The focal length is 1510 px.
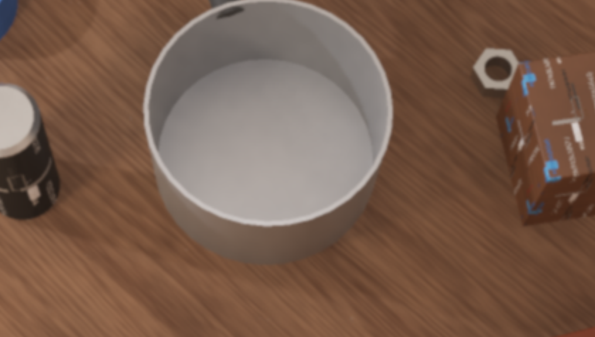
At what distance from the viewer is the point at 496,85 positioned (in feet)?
3.701

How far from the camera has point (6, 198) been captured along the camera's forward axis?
1.047 meters

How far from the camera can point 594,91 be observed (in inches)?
40.95

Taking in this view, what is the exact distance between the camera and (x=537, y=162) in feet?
3.402

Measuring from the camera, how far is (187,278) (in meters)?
1.082

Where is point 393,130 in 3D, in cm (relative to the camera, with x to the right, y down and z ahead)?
(7.1, -2.8, 113.0)

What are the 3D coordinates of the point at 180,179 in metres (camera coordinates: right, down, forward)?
(-0.086, 0.008, 1.105)

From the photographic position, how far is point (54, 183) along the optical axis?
107.1cm

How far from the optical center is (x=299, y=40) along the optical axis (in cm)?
110.6

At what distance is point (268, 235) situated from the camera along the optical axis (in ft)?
3.348

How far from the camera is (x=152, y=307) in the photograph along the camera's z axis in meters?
1.073
